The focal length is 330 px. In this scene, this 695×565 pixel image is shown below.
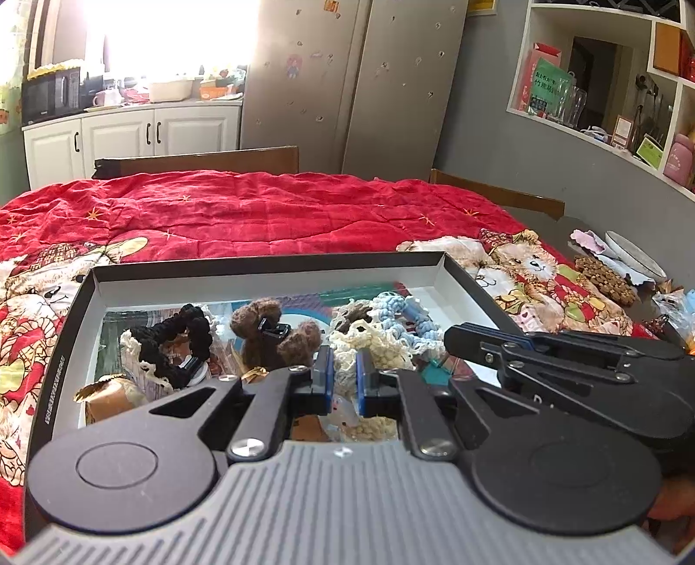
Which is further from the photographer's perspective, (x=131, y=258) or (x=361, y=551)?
(x=131, y=258)

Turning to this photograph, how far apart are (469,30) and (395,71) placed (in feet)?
1.655

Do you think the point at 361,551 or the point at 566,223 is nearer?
the point at 361,551

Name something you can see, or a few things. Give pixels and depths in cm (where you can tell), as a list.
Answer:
- shallow black box (269,265): 25.0 cm
- beaded mat (604,278): 45.4 cm
- plate (634,257)

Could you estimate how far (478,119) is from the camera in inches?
48.64

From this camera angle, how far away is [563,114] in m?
0.894

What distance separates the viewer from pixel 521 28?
35.09 inches

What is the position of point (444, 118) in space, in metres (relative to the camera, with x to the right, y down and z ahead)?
(0.473, -0.746, 1.356)

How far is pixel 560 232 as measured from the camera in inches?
24.80

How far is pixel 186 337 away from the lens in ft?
0.618

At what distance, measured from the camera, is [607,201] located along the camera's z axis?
2.391 feet

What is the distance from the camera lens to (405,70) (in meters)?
1.183

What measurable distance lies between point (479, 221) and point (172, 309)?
47.8cm

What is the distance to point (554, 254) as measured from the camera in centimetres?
44.2

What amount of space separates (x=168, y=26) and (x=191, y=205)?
194.7 cm

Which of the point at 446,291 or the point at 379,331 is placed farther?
the point at 446,291

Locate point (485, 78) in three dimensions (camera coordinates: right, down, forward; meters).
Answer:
(0.628, -0.878, 1.142)

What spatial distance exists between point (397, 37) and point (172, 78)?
3.725 ft
